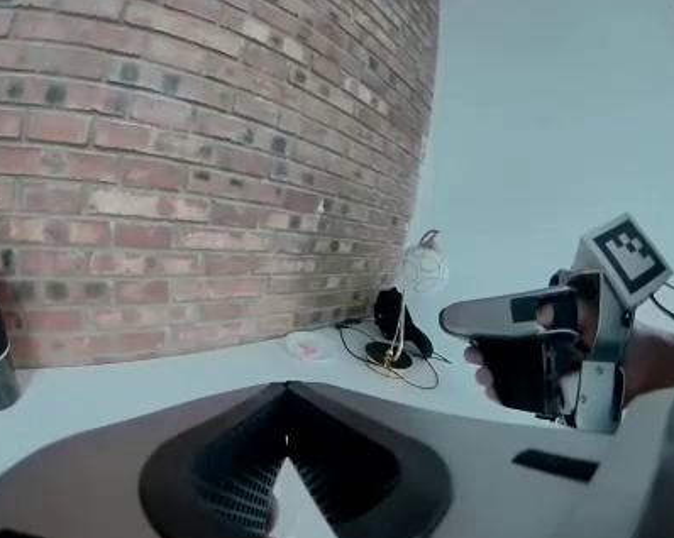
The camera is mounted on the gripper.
> In three-dimensional space, how far apart are pixel 226,327 and pixel 309,144 (centimetres)?
50.6 cm
> In three-dimensional space, how far apart are pixel 220,110 and pixel 459,290 (centimetres)?
95.2 cm
> In three-dimensional space, how far apart are pixel 461,290 and pixel 502,300 (centimetres)?
82.7 cm
